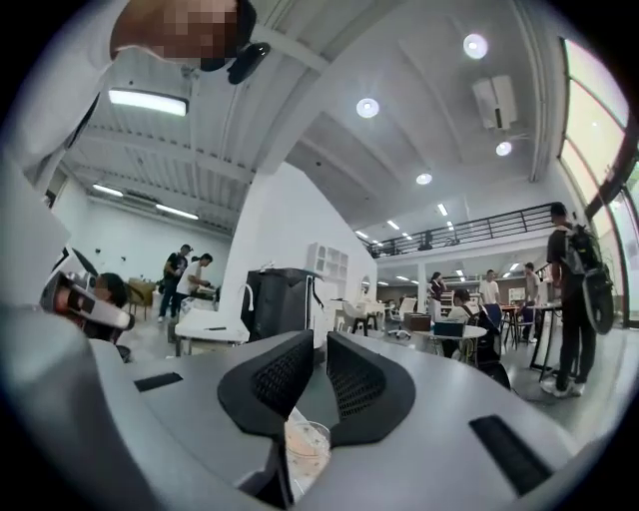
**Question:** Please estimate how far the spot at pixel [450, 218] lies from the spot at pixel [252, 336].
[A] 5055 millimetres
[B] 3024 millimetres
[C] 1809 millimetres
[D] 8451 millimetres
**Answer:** [D]

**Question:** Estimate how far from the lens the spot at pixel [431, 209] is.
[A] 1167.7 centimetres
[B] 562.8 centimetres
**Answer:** [B]

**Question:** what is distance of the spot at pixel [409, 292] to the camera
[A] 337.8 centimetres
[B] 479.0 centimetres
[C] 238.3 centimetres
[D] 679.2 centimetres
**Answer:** [D]

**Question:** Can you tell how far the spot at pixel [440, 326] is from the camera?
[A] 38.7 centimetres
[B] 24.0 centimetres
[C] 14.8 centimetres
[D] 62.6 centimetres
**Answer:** [D]

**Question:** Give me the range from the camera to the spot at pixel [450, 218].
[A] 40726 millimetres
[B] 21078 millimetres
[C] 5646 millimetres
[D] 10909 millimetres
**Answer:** [C]

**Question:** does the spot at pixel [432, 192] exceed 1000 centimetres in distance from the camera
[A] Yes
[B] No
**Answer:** [B]

